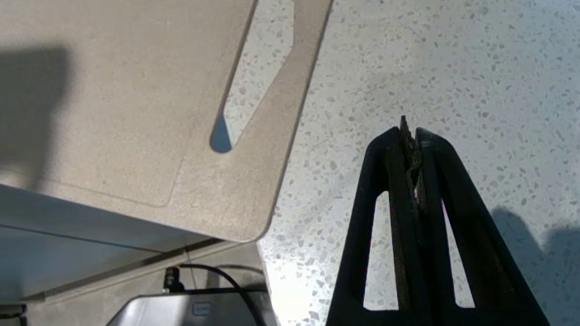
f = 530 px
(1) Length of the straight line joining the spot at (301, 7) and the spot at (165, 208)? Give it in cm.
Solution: about 14.3 cm
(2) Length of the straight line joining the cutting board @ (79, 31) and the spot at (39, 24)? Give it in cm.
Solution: about 2.7 cm
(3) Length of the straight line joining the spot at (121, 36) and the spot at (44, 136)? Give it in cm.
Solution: about 7.0 cm
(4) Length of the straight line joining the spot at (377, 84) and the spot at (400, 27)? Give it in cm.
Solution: about 3.8 cm
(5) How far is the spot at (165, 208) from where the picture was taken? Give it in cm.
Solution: about 30.0 cm
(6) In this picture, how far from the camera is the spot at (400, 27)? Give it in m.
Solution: about 0.311 m
